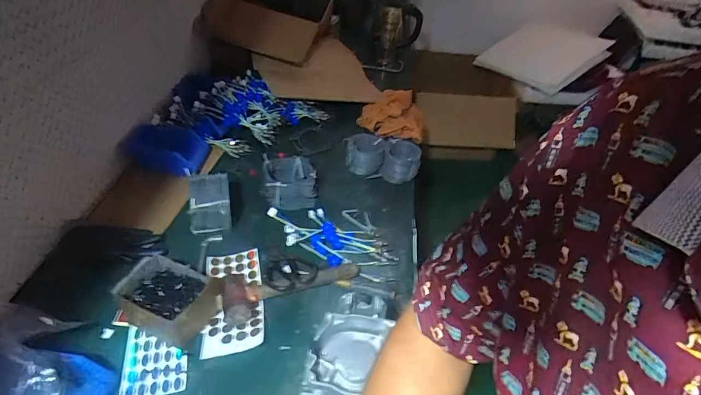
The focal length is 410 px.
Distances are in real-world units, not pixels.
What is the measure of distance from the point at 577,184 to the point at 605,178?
0.058ft

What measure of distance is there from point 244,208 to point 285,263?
192mm

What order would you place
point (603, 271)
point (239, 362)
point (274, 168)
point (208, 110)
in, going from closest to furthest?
point (603, 271), point (239, 362), point (274, 168), point (208, 110)

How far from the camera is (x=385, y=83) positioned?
204.3 centimetres

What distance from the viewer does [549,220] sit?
24.2 cm

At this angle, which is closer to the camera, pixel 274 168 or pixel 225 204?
pixel 225 204

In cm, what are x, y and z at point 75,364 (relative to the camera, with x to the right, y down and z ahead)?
(-41.1, 24.9, 60.6)

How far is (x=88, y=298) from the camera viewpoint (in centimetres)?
78.2

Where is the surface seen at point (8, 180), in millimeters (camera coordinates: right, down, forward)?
(-590, -29, 699)

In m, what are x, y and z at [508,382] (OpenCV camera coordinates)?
(0.110, 0.128, 0.281)

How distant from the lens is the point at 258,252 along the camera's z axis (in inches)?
35.03

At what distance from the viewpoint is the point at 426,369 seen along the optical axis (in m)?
0.358

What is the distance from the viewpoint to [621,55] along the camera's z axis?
234.0 centimetres

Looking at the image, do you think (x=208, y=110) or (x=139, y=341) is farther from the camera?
(x=208, y=110)

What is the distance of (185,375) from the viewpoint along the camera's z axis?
0.684m

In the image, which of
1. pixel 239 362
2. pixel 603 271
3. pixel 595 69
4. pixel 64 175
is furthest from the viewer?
pixel 595 69

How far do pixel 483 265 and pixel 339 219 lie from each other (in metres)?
0.696

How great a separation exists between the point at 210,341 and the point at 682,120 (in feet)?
2.430

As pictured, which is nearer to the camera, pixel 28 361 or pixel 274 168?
pixel 28 361

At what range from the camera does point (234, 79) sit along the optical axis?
4.327 feet

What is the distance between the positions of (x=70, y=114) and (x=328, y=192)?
1.880 ft

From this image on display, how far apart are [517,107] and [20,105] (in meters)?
2.310

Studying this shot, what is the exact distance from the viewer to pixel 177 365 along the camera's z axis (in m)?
0.693
